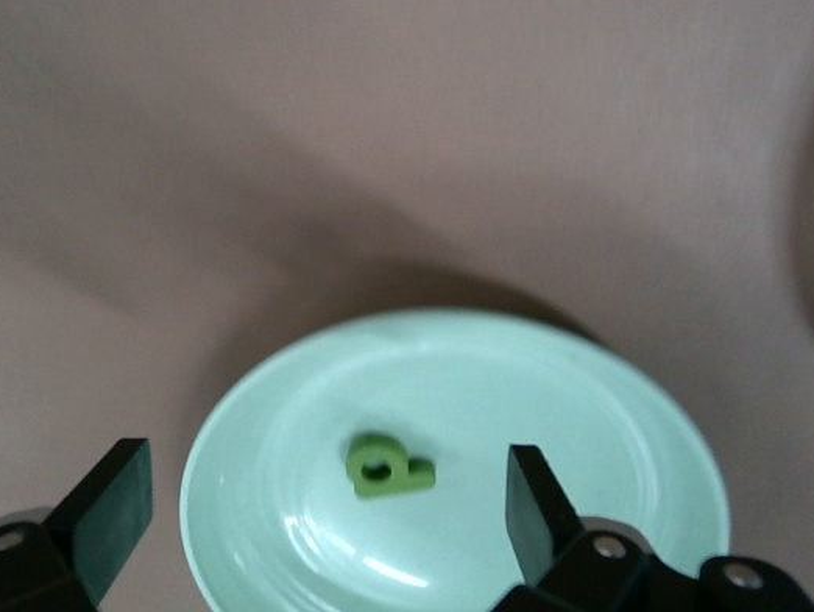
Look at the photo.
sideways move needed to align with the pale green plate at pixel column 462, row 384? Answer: The lateral shift required before the jaws line up with the pale green plate at pixel column 462, row 384 is 44 millimeters to the right.
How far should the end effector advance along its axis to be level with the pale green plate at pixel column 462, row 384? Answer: Measured along the approach axis, the fingertips are short of the pale green plate at pixel column 462, row 384 by 53 millimeters.
